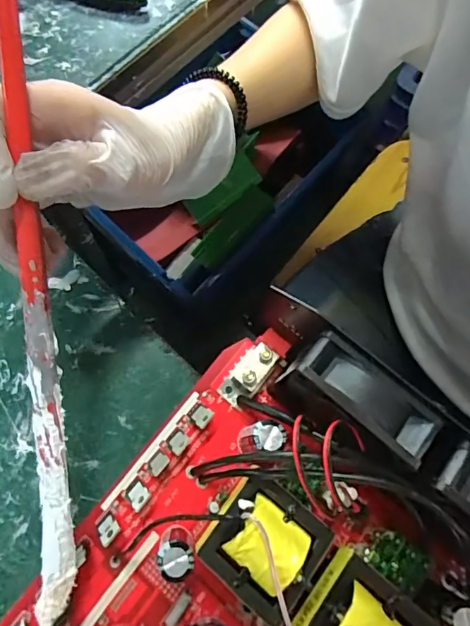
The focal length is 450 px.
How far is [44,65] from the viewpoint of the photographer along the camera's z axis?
0.286m

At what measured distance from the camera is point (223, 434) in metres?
0.249

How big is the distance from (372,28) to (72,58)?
0.198 meters

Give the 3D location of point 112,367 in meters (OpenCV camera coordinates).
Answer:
(-0.071, 0.029, 0.253)

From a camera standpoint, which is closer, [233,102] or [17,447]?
[17,447]

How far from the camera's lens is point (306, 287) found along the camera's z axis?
0.501 meters

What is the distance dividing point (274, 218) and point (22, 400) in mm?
663

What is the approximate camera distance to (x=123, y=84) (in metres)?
0.309

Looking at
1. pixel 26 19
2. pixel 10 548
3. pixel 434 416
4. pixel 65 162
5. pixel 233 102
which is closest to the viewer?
pixel 65 162

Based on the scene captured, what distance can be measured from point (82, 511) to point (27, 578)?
37 millimetres

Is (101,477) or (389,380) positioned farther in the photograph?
(101,477)

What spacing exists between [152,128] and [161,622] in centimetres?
23.2

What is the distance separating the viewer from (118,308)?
0.855 ft

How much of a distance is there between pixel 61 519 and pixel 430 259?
0.294 m

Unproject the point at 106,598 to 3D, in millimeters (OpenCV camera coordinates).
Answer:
(-63, 132, 223)

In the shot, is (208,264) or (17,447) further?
(208,264)

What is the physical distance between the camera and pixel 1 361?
243mm

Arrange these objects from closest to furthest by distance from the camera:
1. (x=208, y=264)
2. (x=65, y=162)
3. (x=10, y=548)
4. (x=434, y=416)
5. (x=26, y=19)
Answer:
1. (x=65, y=162)
2. (x=434, y=416)
3. (x=10, y=548)
4. (x=26, y=19)
5. (x=208, y=264)

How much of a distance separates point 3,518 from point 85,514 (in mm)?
41

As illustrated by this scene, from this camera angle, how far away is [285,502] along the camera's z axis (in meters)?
0.217

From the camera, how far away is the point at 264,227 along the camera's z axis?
82.9 cm

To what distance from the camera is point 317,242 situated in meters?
0.607

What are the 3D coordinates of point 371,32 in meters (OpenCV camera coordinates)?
(0.071, -0.149, 0.233)
